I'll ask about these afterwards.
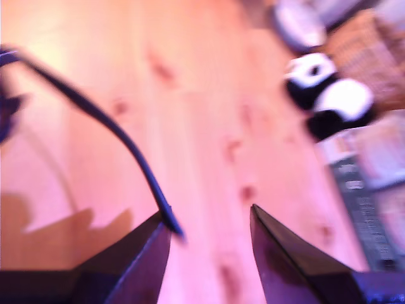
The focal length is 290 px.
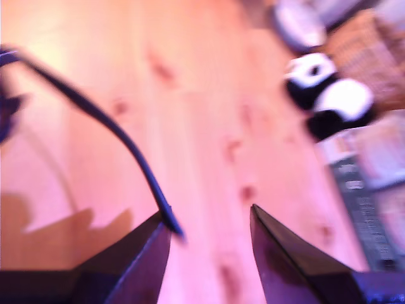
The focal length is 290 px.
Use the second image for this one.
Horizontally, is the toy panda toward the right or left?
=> right
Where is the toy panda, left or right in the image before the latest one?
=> right
